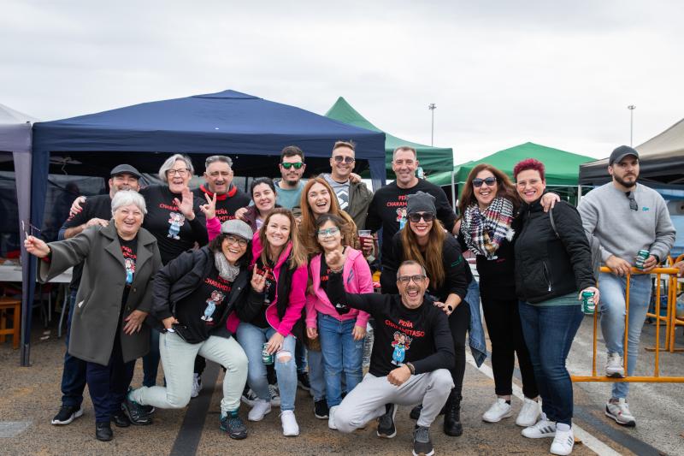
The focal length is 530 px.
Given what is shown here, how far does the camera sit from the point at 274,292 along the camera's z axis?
3.65 meters

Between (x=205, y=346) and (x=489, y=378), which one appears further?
(x=489, y=378)

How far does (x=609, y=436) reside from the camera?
11.5ft

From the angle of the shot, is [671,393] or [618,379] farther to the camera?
[671,393]

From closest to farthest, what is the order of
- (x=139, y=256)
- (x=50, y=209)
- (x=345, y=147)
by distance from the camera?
(x=139, y=256), (x=345, y=147), (x=50, y=209)

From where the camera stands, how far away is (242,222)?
140 inches

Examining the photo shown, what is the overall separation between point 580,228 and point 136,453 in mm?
3001

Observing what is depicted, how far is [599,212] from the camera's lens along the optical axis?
12.5 ft

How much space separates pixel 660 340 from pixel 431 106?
33.8m

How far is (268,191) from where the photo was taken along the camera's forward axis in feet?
13.1

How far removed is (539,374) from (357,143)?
3189 mm

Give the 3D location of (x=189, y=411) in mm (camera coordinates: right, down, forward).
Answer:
(-1132, 1364, 3938)

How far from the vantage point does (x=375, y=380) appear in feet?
11.1

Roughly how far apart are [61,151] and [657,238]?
5.43 m

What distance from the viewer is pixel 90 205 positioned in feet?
13.5

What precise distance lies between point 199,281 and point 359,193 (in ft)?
5.06

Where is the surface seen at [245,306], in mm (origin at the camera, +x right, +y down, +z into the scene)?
(-657, 537, 3623)

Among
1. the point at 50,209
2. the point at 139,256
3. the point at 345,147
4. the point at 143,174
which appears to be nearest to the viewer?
the point at 139,256

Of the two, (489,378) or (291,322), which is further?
(489,378)

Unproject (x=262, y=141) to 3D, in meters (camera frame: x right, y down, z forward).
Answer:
(-0.86, -0.94, 5.75)

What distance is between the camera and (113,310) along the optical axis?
11.0 feet

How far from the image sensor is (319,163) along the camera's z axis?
28.1ft

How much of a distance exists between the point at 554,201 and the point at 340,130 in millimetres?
3070
